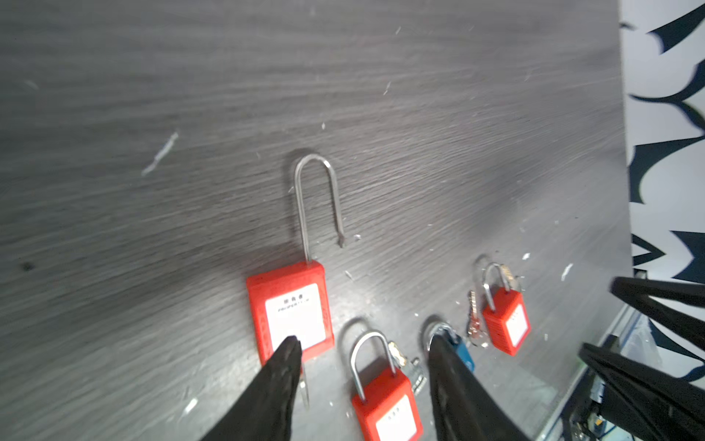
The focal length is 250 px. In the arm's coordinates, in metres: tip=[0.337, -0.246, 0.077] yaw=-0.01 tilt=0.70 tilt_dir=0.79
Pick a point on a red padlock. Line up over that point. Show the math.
Red padlock: at (290, 307)
Where the gripper would land: (315, 310)
Offset right in the picture ≈ -0.014 m
Offset up in the picture ≈ 0.004 m
Picture right, in the arm's axes = (cos(yaw), sin(yaw)) = (cos(-0.01), sin(-0.01)) = (1.000, -0.010)
Picture up, in the arm's axes = (-sin(yaw), cos(yaw)) = (0.010, 1.000)
Move = offset right × picture right + offset up × picture up = -0.014 × (1.000, -0.010) + 0.004 × (0.010, 1.000) = (-0.014, 0.004) m
Goal = tip + move = (0.337, -0.246) + (-0.014, 0.004) = (0.323, -0.242) m
Distance to move = √((-0.014)² + 0.004²) = 0.015 m
Lined up before the move (within 0.02 m)? 0.015 < 0.02, so yes
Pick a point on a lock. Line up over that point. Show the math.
Lock: at (383, 401)
Where the gripper would land: (315, 310)
Offset right in the picture ≈ 0.049 m
Offset up in the picture ≈ -0.067 m
Picture right, in the arm's axes = (cos(yaw), sin(yaw)) = (cos(-0.01), sin(-0.01)) = (1.000, -0.010)
Picture up, in the arm's axes = (-sin(yaw), cos(yaw)) = (0.010, 1.000)
Move = offset right × picture right + offset up × picture up = 0.049 × (1.000, -0.010) + (-0.067) × (0.010, 1.000) = (0.048, -0.067) m
Goal = tip + move = (0.337, -0.246) + (0.048, -0.067) = (0.385, -0.313) m
Distance to move = √(0.048² + (-0.067)²) = 0.082 m
Lined up before the move (within 0.02 m)? 0.082 ≥ 0.02, so no
